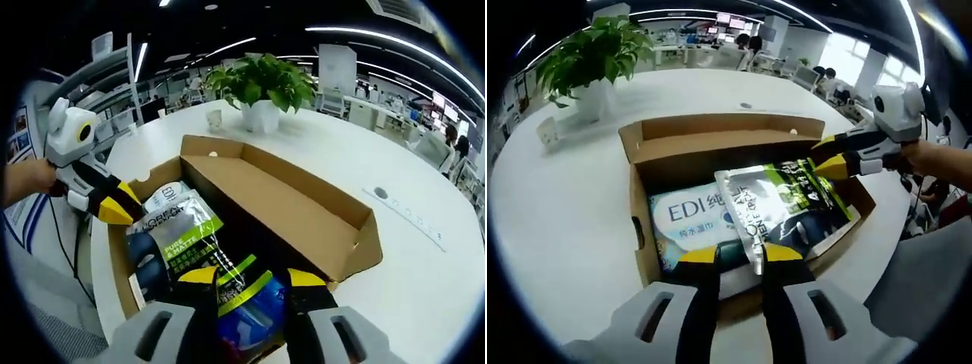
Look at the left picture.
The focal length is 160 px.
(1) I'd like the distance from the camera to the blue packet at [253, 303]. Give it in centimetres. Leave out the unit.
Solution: 11.3
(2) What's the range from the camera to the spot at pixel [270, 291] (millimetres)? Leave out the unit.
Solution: 126
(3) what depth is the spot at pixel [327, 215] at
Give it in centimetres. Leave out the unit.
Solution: 21.5
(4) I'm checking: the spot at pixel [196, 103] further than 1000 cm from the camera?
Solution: no
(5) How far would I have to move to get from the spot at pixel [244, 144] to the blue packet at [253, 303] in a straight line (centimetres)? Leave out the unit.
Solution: 31.6
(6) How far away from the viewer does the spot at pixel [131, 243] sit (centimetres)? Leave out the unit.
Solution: 14.7
